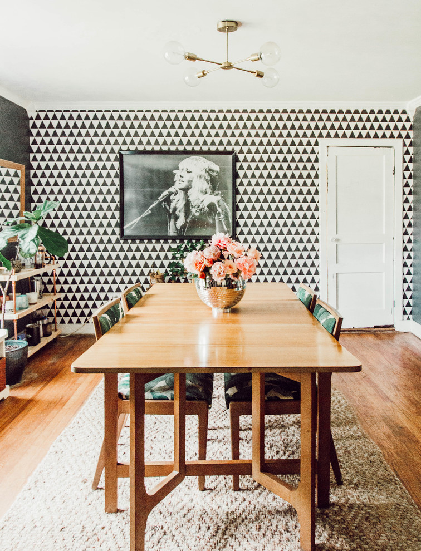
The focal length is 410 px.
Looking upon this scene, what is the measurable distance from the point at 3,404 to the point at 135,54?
275 cm

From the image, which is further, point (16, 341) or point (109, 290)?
point (109, 290)

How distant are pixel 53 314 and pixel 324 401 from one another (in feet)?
12.2

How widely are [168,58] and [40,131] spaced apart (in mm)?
2945

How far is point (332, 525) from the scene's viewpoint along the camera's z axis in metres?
1.68

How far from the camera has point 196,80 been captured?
93.7 inches

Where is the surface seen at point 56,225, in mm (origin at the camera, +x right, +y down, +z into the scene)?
(-1714, -561, 4559)

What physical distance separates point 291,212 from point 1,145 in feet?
9.91

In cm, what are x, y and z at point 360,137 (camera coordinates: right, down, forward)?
(166, -152, 452)

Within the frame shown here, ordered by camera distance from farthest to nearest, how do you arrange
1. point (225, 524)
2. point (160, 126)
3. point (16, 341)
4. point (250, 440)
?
point (160, 126)
point (16, 341)
point (250, 440)
point (225, 524)

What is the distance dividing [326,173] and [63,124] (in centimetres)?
294

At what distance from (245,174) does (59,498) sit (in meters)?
3.59

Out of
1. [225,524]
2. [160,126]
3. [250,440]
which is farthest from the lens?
[160,126]

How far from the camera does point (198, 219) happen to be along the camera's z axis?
454cm

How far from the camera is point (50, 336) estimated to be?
416 centimetres

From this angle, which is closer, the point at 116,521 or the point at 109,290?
the point at 116,521

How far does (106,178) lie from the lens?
4.54 metres

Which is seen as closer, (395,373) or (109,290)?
(395,373)

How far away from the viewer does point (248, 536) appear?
1629 millimetres

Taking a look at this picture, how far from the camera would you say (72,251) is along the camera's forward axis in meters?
4.59

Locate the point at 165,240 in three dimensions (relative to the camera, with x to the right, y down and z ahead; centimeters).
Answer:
(-50, -40, 459)

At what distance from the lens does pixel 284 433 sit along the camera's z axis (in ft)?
7.96

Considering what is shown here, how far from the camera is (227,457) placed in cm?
219
